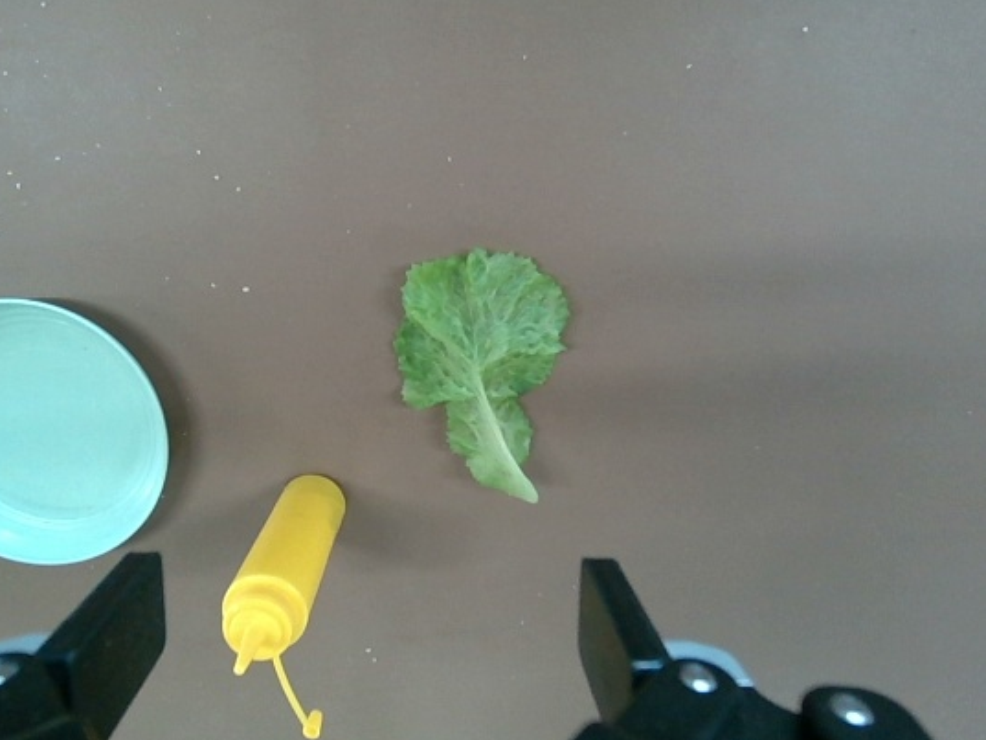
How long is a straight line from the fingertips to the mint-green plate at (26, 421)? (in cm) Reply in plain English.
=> The separation between the fingertips and the mint-green plate at (26, 421) measures 44.7 cm.
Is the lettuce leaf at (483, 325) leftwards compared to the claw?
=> Nope.
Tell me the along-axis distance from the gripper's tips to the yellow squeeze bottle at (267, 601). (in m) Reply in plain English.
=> The forward distance from the fingertips along the gripper's pointing direction to the yellow squeeze bottle at (267, 601) is 0.195 m.
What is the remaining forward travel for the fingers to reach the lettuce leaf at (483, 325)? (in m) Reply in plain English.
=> The approach-axis offset between the TCP and the lettuce leaf at (483, 325) is 0.305 m.
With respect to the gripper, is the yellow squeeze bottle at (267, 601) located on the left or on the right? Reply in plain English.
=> With respect to the fingers, the yellow squeeze bottle at (267, 601) is located on the left.
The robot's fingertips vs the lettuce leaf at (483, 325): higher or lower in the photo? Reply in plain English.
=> The robot's fingertips are lower in the photo.
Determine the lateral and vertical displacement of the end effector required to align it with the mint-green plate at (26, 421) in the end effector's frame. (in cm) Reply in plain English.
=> The alignment correction needed for the mint-green plate at (26, 421) in the end effector's frame is 27.6 cm left and 5.8 cm down.
